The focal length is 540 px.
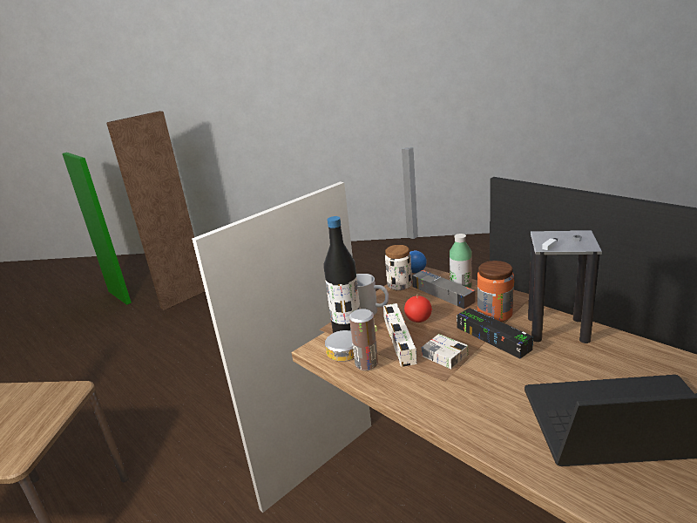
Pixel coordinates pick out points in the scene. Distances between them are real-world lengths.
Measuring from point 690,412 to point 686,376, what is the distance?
0.34 m

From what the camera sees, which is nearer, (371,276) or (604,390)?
(604,390)

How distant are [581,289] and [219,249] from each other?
0.94 metres

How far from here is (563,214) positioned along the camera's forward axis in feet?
5.29

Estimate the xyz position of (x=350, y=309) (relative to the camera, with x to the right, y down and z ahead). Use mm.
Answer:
(5, 117, 1294)

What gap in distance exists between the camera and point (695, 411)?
78.6 cm

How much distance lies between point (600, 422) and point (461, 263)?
68.4 centimetres

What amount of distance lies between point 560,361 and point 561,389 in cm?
11.0

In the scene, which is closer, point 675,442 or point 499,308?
point 675,442

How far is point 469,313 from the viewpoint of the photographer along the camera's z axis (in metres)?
1.29

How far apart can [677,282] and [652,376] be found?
0.50 m

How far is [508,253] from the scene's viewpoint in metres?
1.81

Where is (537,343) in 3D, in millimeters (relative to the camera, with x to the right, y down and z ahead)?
(431, 186, 1224)

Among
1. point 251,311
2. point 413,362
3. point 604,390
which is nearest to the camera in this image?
point 604,390

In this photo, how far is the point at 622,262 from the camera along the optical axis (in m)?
1.53

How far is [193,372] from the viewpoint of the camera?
2679 millimetres

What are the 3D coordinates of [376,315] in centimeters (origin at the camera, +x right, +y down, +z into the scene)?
(7.4, 14.3, 140.2)

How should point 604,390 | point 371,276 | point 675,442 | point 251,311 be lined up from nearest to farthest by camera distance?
1. point 675,442
2. point 604,390
3. point 371,276
4. point 251,311

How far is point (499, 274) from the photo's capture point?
1261mm

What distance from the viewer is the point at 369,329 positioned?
3.778 ft

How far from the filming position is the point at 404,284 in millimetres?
1498

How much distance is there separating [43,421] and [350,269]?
1207mm

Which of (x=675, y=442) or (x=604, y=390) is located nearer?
(x=675, y=442)
